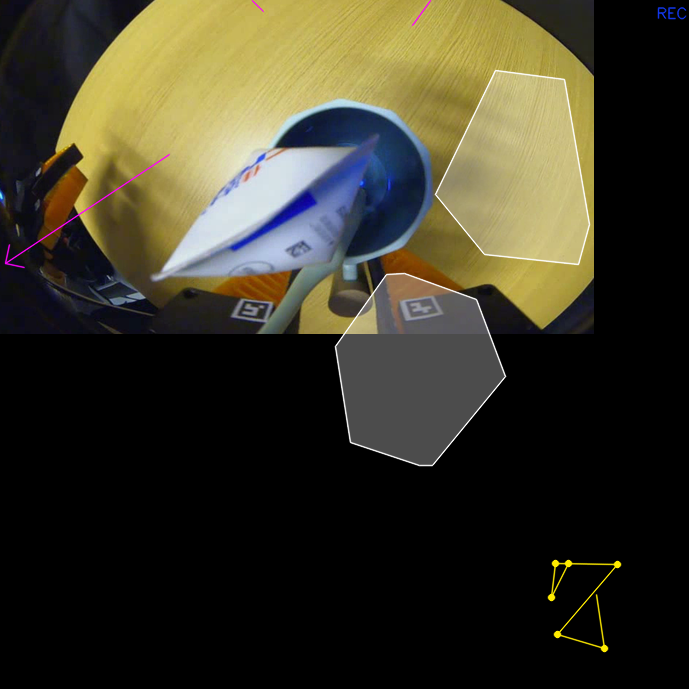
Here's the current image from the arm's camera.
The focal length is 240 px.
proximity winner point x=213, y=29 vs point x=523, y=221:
Point x=523, y=221.
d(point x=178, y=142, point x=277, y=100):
13 centimetres.
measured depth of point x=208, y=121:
24 centimetres.
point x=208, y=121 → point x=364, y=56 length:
19 centimetres.
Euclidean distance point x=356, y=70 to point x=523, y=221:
27 centimetres.
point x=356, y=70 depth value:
21 centimetres.
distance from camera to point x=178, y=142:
25 centimetres.
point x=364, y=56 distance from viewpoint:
21 centimetres.
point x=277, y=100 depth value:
23 centimetres.
